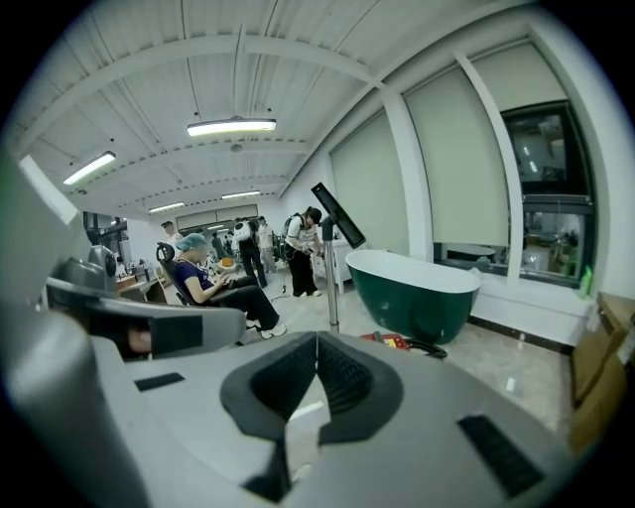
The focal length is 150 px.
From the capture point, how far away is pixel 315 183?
315.1cm

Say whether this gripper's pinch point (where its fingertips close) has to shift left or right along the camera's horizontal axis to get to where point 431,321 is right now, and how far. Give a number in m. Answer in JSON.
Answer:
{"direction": "right", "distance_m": 0.846}

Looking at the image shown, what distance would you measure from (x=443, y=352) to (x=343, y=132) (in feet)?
9.786

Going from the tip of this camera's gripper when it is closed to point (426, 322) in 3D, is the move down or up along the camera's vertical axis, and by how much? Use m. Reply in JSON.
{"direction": "down", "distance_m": 0.456}

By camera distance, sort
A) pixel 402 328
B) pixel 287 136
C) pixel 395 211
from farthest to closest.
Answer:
pixel 287 136 → pixel 395 211 → pixel 402 328

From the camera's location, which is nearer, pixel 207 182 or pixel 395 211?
pixel 395 211

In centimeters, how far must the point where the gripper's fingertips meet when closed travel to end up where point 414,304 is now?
116.0

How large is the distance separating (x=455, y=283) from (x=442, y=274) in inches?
7.02

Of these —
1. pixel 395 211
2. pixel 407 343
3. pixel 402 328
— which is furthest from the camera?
pixel 395 211

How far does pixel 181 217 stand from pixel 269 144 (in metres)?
3.797

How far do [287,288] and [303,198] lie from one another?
2.405 meters

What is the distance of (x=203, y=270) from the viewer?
112.6 cm

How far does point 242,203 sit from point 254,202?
38.5cm

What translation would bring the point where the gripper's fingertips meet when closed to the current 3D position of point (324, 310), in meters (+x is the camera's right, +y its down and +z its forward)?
(0.084, 0.629, 1.725)

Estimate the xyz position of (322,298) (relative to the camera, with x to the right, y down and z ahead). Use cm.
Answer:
(6.1, 62.3, 217.0)

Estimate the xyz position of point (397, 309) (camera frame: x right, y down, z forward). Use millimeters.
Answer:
(637, 430, 1100)

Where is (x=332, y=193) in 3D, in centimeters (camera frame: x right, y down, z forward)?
(27.3, -121.1, 278.2)

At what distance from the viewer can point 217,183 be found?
11.434ft

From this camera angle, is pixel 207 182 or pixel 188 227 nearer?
pixel 207 182

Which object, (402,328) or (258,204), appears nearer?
(402,328)

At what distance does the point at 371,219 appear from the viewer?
2.175m

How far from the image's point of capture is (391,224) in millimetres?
1879

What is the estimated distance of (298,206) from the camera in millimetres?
4272

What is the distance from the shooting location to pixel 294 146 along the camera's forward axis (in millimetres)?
2557

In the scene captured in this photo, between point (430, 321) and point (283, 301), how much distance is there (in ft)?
6.307

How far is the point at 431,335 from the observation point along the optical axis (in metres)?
0.941

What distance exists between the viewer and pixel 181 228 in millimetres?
3721
